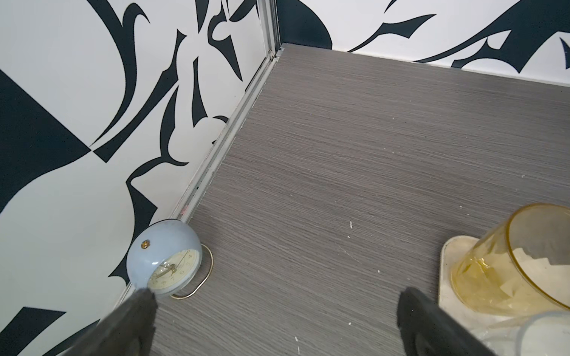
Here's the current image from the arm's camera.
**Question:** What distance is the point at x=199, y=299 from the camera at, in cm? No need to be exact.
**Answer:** I'd estimate 35 cm.

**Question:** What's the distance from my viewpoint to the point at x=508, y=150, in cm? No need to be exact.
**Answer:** Close to 43 cm.

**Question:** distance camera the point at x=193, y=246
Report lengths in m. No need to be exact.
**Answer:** Somewhere near 0.32 m.

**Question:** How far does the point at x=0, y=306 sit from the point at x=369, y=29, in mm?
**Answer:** The distance is about 685 mm.

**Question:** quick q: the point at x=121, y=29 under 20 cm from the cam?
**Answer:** no

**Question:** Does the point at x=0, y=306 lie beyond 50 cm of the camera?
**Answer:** no

